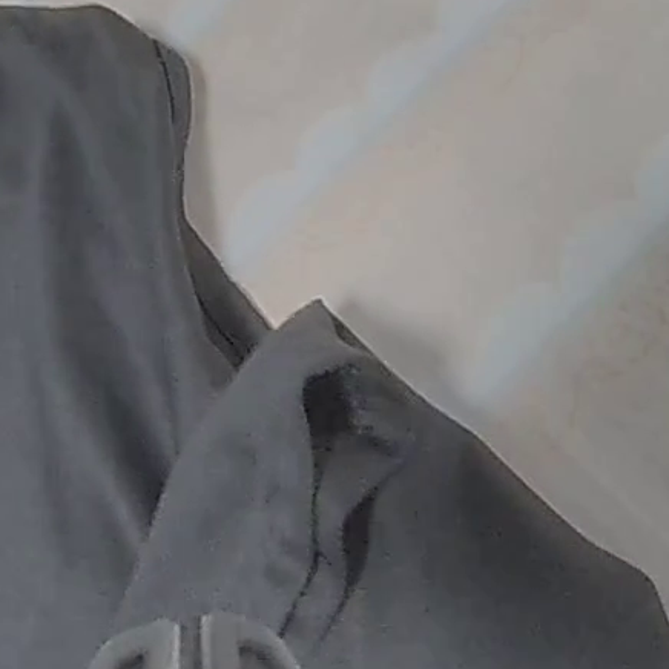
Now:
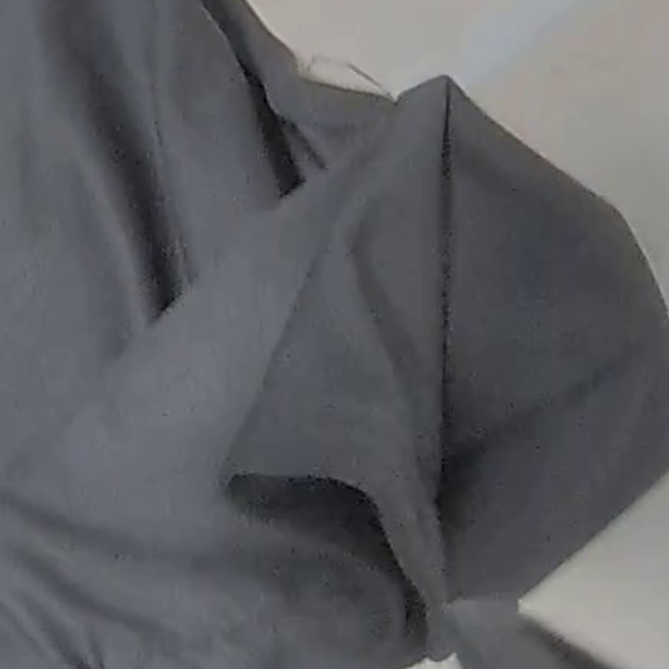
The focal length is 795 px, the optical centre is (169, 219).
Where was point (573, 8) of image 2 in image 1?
[588, 302]
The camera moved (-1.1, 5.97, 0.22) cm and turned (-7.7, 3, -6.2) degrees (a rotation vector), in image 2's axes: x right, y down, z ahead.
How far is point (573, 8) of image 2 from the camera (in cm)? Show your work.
Match in image 1: (588, 302)
Lens distortion: too large to triangulate
Depth by eye ≈ 18.6 cm
